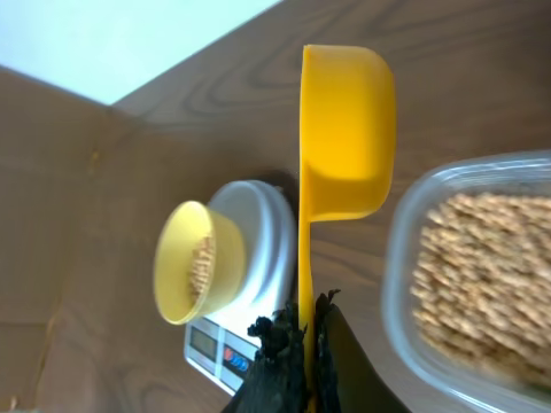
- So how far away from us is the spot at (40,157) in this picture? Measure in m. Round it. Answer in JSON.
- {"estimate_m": 0.97}
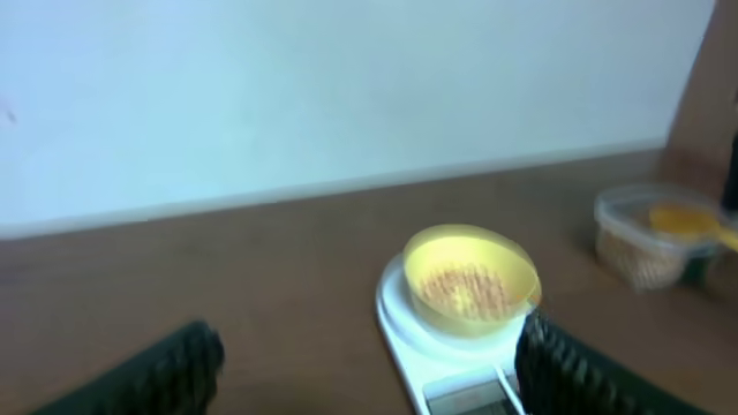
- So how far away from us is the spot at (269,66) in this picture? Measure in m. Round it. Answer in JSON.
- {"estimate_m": 0.54}
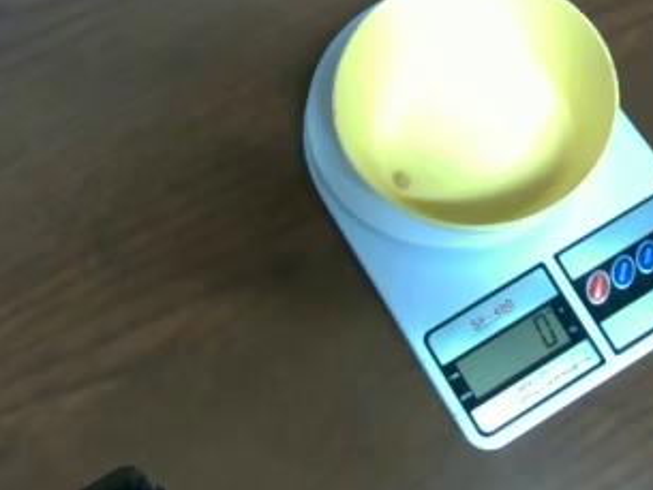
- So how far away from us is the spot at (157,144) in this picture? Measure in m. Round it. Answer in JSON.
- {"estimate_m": 0.40}
